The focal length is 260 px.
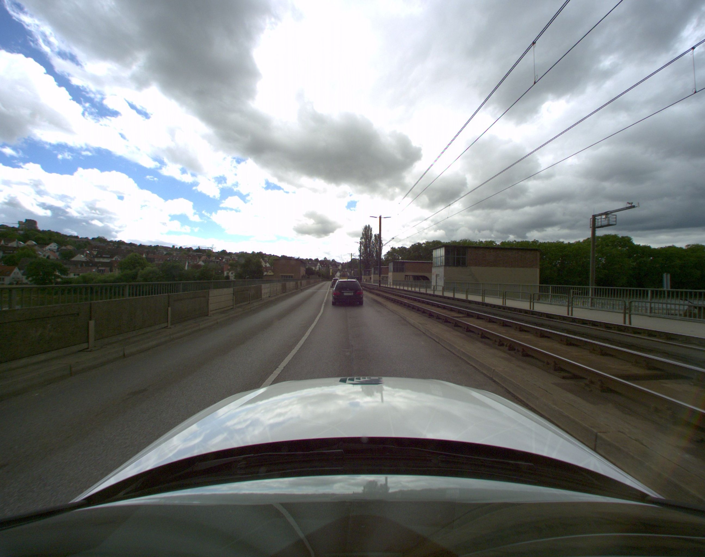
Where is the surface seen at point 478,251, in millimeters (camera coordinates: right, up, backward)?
(14673, 3064, -31863)

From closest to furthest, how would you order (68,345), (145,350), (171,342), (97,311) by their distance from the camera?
1. (68,345)
2. (97,311)
3. (145,350)
4. (171,342)

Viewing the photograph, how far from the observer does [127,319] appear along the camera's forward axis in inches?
231

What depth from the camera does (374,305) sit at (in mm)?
14709

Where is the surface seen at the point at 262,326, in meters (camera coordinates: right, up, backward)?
(-3.05, -1.58, -8.49)

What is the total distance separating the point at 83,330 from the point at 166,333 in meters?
1.74

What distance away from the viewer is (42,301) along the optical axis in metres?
5.58

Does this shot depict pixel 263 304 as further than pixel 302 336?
Yes

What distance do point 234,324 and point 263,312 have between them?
3138 millimetres

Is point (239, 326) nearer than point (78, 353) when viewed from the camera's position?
No

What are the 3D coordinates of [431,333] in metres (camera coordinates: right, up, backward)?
(1.85, -1.39, -6.59)

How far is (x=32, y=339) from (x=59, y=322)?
423 mm

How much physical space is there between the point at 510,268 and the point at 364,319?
29.3 metres

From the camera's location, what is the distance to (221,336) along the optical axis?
7.18 metres

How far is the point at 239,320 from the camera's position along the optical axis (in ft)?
31.6

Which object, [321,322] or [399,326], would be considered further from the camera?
[321,322]

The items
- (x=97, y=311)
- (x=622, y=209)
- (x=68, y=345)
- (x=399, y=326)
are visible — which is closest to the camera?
(x=68, y=345)

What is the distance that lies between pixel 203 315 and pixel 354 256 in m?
51.3

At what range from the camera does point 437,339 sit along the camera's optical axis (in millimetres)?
6179

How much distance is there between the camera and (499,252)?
32087 mm

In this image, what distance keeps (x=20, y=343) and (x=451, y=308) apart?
40.0ft

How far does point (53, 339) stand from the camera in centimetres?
441

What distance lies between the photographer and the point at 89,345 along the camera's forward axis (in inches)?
196
